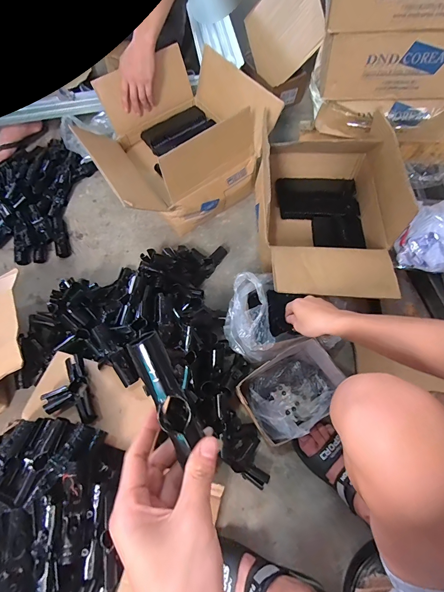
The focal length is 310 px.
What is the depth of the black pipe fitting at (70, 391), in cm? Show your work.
Edge pixels: (82, 358), (82, 423)
Real size ≈ 12.2 cm
Size in pixels = 423 - 358 = 65 px
Depth = focal length · real size / size in pixels = 310 · 12.2 / 65 = 58.2 cm
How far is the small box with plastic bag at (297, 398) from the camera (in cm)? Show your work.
Edge pixels: (253, 422), (334, 362)
Real size ≈ 21.9 cm
Size in pixels = √((334 - 253)² + (422 - 362)²) = 101 px
Depth = focal length · real size / size in pixels = 310 · 21.9 / 101 = 67.2 cm
